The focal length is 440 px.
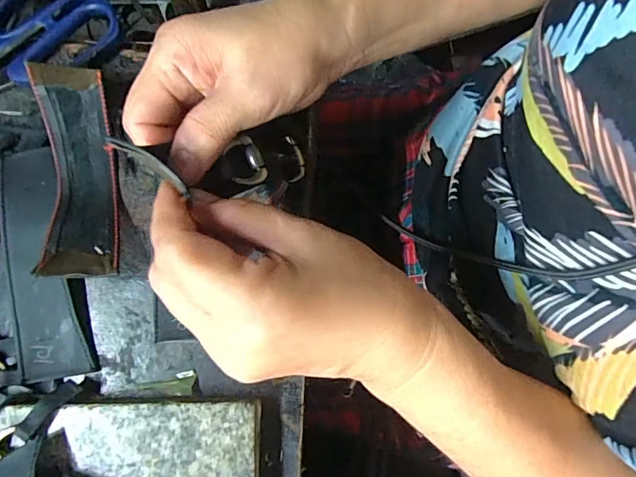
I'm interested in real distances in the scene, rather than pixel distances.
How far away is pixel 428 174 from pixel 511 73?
8.7 cm

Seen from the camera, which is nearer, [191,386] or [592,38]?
[592,38]

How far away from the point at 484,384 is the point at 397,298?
0.189ft

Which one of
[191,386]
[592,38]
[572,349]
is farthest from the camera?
[191,386]

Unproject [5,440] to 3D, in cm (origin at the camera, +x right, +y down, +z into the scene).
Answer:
(-16.3, 10.5, 22.7)

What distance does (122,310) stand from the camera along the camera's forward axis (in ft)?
0.851

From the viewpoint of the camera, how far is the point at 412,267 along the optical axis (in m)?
0.365

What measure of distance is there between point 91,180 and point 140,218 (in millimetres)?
37

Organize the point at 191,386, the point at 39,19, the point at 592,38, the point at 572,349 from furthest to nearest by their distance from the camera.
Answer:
the point at 39,19 → the point at 191,386 → the point at 572,349 → the point at 592,38

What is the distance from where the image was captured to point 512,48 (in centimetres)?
32.5

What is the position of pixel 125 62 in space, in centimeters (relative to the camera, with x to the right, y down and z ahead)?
(-12.7, -11.6, 28.4)

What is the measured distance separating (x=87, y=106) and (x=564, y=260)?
281 millimetres

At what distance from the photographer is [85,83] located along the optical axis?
25.7cm

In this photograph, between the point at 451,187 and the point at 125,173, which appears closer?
the point at 125,173

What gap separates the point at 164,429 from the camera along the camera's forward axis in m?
0.230

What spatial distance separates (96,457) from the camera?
0.228m

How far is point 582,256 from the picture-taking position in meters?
0.212

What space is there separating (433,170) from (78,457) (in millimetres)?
283

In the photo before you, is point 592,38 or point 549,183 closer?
point 592,38

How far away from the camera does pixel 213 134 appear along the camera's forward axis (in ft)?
0.616

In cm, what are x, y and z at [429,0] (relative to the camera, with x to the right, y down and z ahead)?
(6.0, -13.0, 23.9)

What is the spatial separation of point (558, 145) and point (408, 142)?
0.617 ft

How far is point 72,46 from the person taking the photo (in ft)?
0.941
